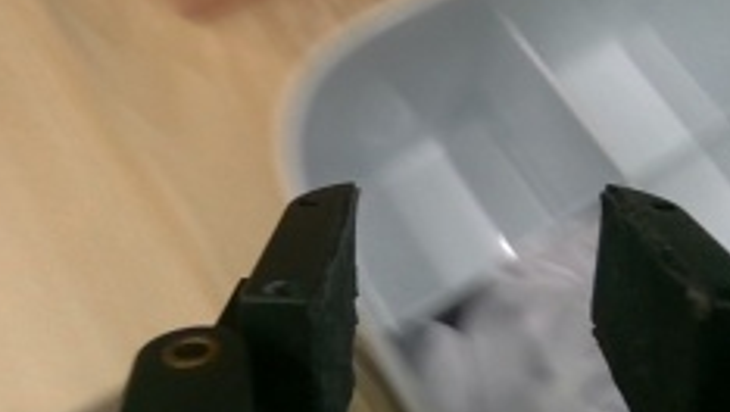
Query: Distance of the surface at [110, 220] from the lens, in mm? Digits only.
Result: 225
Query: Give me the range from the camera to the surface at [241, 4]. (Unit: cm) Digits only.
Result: 25
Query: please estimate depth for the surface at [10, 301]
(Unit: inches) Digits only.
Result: 9
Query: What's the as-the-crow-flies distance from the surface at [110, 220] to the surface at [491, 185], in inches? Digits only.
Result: 5
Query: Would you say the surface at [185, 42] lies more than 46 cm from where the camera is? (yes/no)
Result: no
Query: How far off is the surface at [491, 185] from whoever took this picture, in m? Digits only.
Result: 0.23
